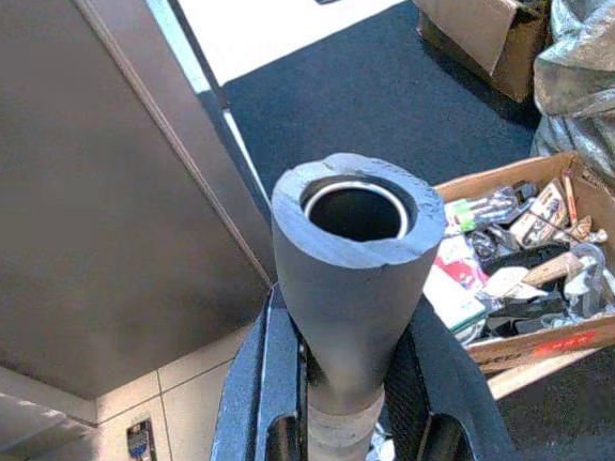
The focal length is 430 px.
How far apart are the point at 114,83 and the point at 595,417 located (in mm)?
897

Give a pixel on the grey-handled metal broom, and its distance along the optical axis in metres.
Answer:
[352,283], 0.061 metres

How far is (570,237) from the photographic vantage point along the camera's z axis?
83.2cm

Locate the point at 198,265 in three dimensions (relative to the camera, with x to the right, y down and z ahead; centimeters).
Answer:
(-19.5, 6.2, 76.4)

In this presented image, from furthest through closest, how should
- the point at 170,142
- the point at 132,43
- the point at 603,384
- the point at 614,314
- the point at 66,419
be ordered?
1. the point at 66,419
2. the point at 603,384
3. the point at 614,314
4. the point at 170,142
5. the point at 132,43

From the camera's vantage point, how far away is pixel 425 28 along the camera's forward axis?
1.432m

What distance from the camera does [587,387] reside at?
763 millimetres

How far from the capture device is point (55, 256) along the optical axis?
0.627 m

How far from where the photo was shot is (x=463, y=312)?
0.739m

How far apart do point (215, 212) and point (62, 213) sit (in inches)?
8.48

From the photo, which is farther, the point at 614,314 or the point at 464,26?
the point at 464,26

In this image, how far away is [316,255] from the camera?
0.198ft

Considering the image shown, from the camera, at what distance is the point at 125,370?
3.039ft

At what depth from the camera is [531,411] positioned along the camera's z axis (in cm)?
76.6

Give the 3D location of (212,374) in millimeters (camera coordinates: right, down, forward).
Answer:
(-215, 324, 967)

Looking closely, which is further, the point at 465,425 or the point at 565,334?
the point at 565,334

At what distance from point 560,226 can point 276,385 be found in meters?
0.925

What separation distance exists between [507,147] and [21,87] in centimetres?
105.6
